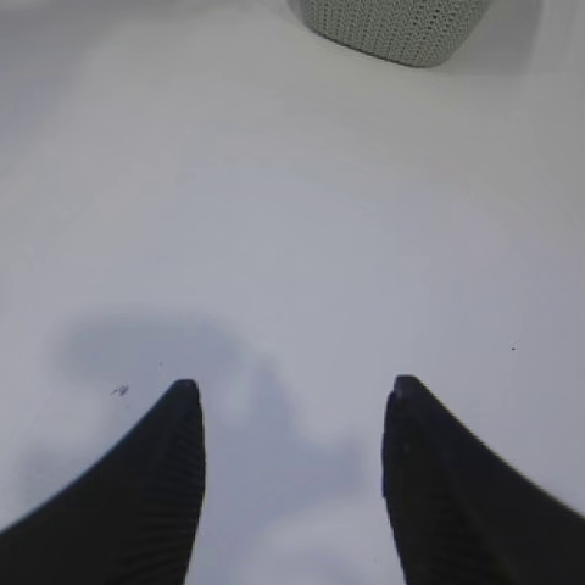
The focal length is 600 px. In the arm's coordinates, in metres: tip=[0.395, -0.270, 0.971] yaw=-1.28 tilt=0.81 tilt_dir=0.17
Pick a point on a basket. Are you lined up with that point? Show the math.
Basket: pixel (418, 33)
Going straight down, the gripper lands at: (237, 463)
Error right in the picture ≈ 0.121 m
Error up in the picture ≈ 0.284 m
Picture right, in the arm's axes = (cos(yaw), sin(yaw)) = (cos(-1.28), sin(-1.28)) = (0.287, -0.958)
Picture up, in the arm's axes = (-sin(yaw), cos(yaw)) = (0.958, 0.287)
Move = error right * picture right + error up * picture up = 0.121 * (0.287, -0.958) + 0.284 * (0.958, 0.287) = (0.307, -0.034) m
Goal = tip + move = (0.395, -0.270) + (0.307, -0.034) = (0.702, -0.304) m
Length of the move = sqrt(0.307^2 + (-0.034)^2) = 0.309 m
Lined up (within 0.02 m)? 0.309 >= 0.02, so no
